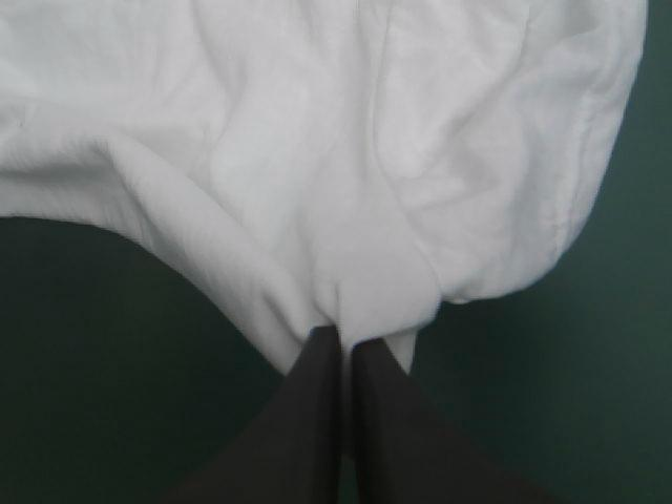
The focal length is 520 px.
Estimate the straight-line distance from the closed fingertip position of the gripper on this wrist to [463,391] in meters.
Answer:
0.104

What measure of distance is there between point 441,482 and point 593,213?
0.535 ft

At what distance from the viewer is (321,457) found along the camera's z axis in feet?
0.229

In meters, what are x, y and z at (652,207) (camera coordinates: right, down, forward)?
(0.117, -0.007, 0.192)

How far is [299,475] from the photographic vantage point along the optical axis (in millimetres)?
65

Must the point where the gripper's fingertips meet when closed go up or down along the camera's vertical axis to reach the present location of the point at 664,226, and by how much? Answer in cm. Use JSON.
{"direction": "up", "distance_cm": 3.3}

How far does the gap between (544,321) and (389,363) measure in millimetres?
125

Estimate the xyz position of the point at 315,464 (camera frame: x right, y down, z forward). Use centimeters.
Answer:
(-0.3, 3.2, 7.0)

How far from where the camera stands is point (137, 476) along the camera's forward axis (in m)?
0.234

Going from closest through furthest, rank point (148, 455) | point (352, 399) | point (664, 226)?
point (352, 399), point (664, 226), point (148, 455)

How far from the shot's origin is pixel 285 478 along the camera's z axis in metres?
0.064

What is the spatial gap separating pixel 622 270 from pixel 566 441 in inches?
2.67

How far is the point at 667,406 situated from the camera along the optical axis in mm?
190

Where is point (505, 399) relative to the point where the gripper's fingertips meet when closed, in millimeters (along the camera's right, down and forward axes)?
(65, 35, 81)

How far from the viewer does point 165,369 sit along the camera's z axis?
0.233 metres

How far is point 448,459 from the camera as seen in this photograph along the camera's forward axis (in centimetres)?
6.9

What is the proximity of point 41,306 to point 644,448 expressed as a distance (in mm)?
264

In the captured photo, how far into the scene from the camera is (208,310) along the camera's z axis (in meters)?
0.228

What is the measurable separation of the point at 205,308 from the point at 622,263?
0.169 metres

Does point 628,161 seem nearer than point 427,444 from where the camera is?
No

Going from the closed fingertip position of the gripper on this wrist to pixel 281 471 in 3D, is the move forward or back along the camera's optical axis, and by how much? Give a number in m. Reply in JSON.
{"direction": "back", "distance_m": 0.056}

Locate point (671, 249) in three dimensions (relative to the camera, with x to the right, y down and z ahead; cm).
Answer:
(12.2, 0.8, 19.0)

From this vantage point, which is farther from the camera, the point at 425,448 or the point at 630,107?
the point at 630,107

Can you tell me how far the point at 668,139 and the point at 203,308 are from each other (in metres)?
0.196

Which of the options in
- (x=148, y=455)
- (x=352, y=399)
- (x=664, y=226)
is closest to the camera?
(x=352, y=399)

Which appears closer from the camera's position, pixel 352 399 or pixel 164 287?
pixel 352 399

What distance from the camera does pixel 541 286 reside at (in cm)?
20.1
